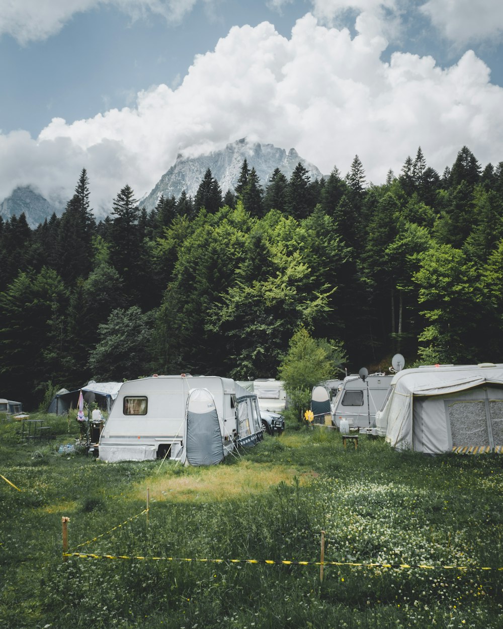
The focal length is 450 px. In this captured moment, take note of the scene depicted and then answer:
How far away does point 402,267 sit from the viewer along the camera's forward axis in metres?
45.7

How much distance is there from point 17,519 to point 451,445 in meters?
11.4

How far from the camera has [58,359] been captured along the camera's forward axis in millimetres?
46656

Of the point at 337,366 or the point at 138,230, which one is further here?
the point at 138,230

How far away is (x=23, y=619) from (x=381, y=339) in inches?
1824

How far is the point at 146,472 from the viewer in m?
12.5

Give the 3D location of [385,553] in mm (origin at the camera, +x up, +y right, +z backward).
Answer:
(-3093, 1733, -5805)

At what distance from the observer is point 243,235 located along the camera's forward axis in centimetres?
4744

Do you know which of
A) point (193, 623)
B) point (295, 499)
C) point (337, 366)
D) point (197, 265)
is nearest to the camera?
point (193, 623)

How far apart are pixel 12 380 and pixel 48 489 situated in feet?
140

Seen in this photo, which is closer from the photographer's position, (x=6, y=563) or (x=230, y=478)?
(x=6, y=563)

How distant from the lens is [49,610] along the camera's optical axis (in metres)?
4.80

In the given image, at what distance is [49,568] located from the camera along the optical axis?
5.62 metres

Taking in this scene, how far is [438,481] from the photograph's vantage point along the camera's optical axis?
9805mm

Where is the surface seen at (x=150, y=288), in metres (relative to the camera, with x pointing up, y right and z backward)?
(3.20, -12.26, -54.31)

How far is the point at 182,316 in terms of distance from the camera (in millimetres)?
42344

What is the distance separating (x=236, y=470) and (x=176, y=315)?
102 ft

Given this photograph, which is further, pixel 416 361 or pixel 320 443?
pixel 416 361

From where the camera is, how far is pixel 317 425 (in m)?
21.8

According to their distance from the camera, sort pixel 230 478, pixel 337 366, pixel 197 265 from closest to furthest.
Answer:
pixel 230 478
pixel 337 366
pixel 197 265

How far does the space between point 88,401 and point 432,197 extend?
54793 mm

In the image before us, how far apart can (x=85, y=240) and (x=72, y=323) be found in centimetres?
2423

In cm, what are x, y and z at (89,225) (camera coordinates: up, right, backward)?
(1482, -2692, -7450)
